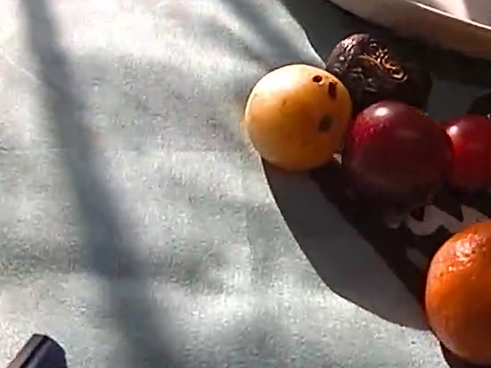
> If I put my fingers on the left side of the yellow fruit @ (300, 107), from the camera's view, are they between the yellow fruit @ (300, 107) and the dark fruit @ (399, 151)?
no
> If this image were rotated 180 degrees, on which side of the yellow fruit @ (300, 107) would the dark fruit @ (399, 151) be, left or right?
left
